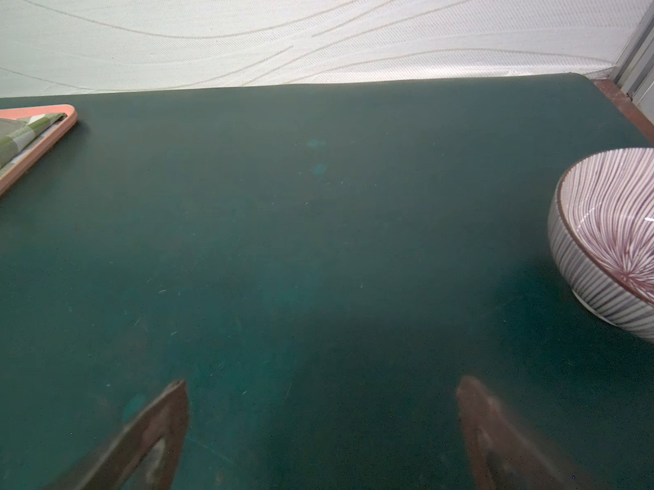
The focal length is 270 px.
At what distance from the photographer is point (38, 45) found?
16.44 inches

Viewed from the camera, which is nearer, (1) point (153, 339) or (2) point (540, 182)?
(1) point (153, 339)

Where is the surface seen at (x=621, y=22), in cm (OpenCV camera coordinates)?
(33.2, -23.5, 31.9)

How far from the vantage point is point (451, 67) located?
0.370 meters

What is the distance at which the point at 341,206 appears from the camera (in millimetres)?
250

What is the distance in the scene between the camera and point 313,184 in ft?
0.888

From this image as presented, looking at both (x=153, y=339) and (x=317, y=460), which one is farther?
(x=153, y=339)

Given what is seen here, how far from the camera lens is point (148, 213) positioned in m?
0.261

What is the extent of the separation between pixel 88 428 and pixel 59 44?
0.551 m

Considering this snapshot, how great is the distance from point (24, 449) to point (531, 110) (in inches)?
20.06

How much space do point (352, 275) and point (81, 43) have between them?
0.549 meters

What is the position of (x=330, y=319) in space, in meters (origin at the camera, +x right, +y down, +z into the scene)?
(0.002, 0.047, 0.187)

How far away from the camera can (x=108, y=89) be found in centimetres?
45.3

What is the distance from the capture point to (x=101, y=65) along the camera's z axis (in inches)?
16.85

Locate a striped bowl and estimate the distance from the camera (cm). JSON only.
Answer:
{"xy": [630, 246], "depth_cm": 18.4}

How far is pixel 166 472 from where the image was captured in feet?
0.266

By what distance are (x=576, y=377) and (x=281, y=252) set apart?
0.198 meters

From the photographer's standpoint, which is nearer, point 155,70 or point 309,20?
point 309,20
